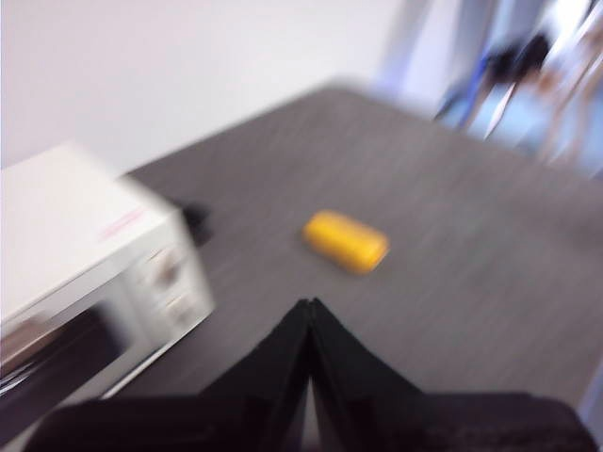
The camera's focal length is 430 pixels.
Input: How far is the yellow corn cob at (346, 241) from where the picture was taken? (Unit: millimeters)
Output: 624 millimeters.
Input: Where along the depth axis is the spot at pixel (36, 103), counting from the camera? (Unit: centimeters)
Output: 63.4 centimeters.
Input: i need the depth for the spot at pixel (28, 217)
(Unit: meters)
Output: 0.424 meters.
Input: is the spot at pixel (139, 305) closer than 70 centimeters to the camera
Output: Yes.
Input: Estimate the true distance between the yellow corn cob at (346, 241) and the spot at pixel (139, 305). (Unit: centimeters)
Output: 30.0 centimeters.
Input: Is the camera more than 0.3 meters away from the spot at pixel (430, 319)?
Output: Yes.
